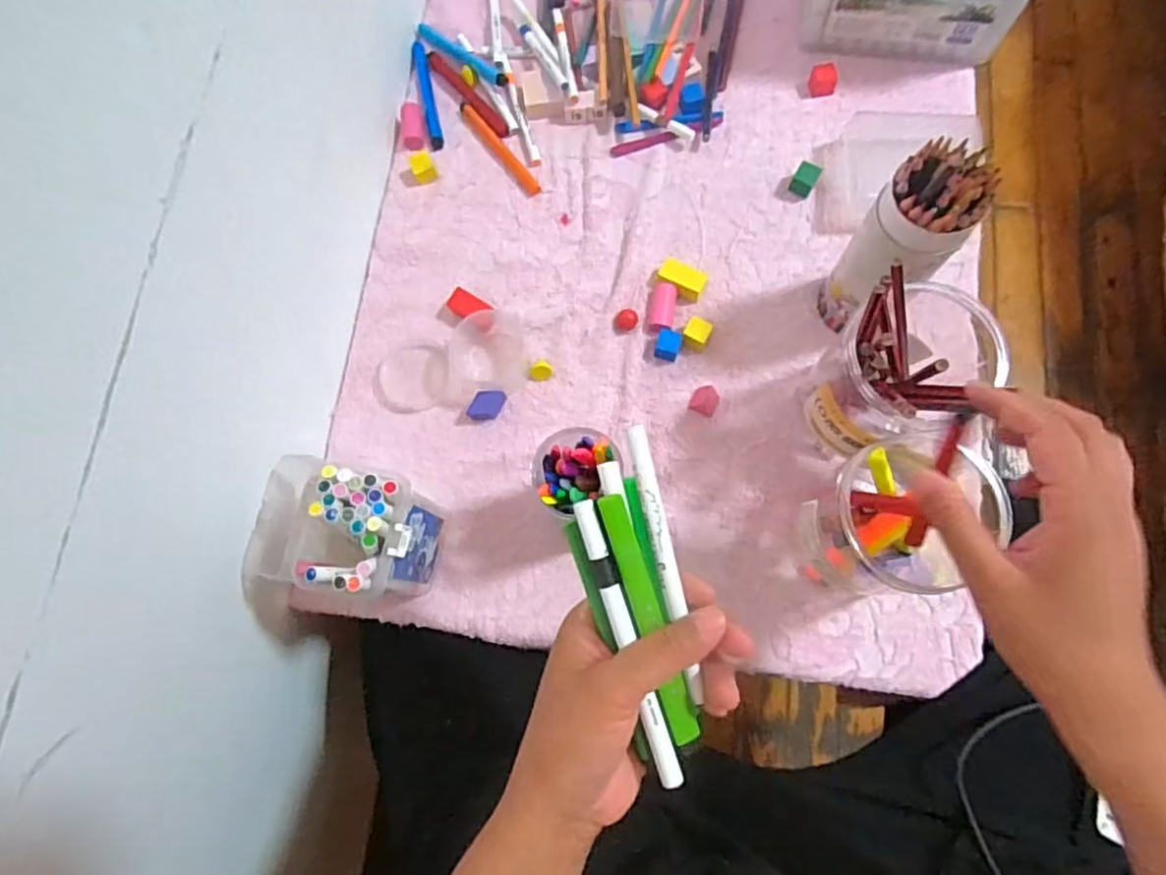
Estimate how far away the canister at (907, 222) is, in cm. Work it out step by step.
Edge pixels: (981, 147), (837, 331)
Real size parallel to the image plane ≈ 17.3 cm
Apparent size = √((981 - 837)² + (331 - 147)²) = 234 px
Focal length ≈ 640 px
Depth = focal length × real size / apparent size = 640 × 17.3 / 234 = 47.3 cm
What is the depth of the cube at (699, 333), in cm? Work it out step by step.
Edge pixels: (703, 318), (689, 349)
Real size parallel to the image plane ≈ 2.9 cm
Apparent size = √((703 - 689)² + (349 - 318)²) = 34 px
Depth = focal length × real size / apparent size = 640 × 2.9 / 34 = 54.6 cm
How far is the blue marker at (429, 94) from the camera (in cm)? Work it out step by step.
Edge pixels: (415, 40), (437, 150)
Real size parallel to the image plane ≈ 11.4 cm
Apparent size = √((437 - 415)² + (150 - 40)²) = 112 px
Depth = focal length × real size / apparent size = 640 × 11.4 / 112 = 65.1 cm
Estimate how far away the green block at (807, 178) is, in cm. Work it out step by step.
Edge pixels: (813, 163), (794, 196)
Real size parallel to the image plane ≈ 3.4 cm
Apparent size = √((813 - 794)² + (196 - 163)²) = 38 px
Depth = focal length × real size / apparent size = 640 × 3.4 / 38 = 57.3 cm
